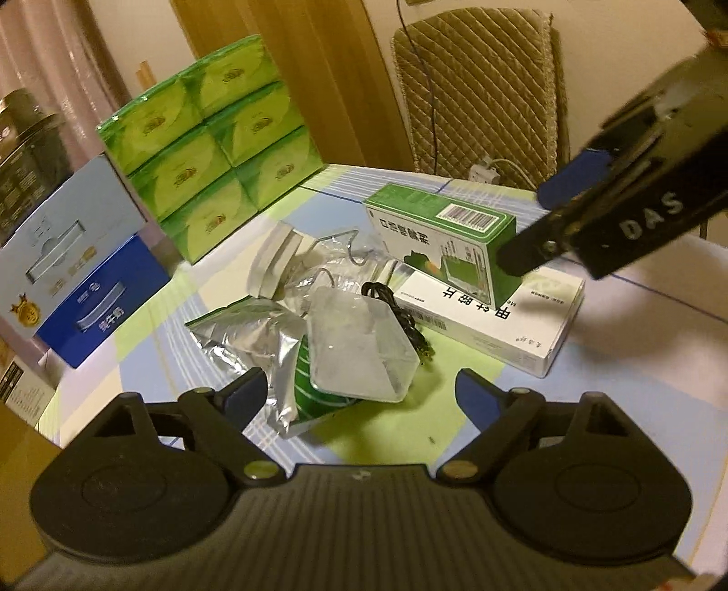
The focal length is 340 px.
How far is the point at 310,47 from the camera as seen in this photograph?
0.65m

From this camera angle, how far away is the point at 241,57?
372mm

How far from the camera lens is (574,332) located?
0.639 ft

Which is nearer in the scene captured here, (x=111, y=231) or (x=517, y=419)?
(x=517, y=419)

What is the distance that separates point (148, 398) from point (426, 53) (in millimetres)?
861

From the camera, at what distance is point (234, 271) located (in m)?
0.39

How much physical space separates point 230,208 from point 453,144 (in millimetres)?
598

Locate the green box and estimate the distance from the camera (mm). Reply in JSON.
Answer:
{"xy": [448, 246], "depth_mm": 195}

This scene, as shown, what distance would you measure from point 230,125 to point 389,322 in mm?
371

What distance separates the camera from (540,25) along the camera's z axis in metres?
0.43

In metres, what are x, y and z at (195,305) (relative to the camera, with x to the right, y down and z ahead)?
(-0.197, 0.018, 0.370)

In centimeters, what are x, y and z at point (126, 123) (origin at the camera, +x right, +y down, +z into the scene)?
(-29.8, -21.2, 31.5)

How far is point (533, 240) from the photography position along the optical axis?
12.7 cm

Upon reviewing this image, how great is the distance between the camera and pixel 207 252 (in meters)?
0.45

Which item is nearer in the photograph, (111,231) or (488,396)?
(488,396)

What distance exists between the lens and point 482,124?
694mm

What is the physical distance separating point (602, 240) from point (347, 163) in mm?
840

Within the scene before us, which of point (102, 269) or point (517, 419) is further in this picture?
point (102, 269)

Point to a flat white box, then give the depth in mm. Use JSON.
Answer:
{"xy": [496, 318], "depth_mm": 198}
